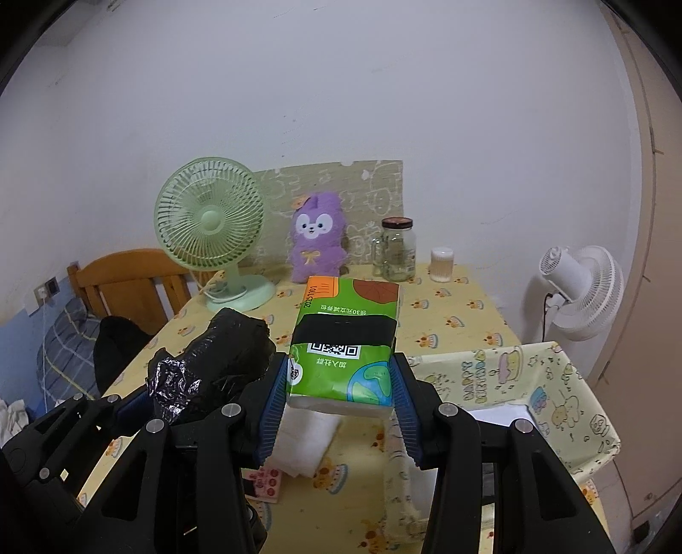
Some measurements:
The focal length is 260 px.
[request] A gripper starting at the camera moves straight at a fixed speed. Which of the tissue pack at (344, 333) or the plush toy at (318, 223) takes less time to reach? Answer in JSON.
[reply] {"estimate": "the tissue pack"}
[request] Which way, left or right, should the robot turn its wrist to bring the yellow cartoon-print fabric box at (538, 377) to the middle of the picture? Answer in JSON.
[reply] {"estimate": "right"}
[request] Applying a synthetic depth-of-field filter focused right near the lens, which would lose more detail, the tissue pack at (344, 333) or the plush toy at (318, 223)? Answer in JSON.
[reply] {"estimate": "the plush toy"}
